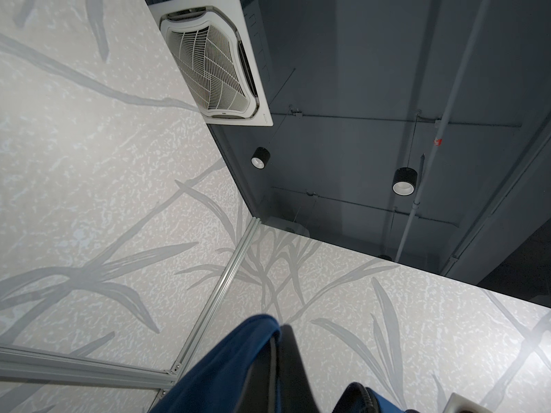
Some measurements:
The distance between the lens and point (227, 269) is 85.1 cm.
From where the picture was taken, point (2, 78) is about 31.3 cm away.
The distance between the camera and point (163, 218) comes out to 57.9 cm.
Point (193, 236) appears at a camera distance of 68.4 cm.
The estimated depth of point (542, 212) from the camera is 196.8 cm.
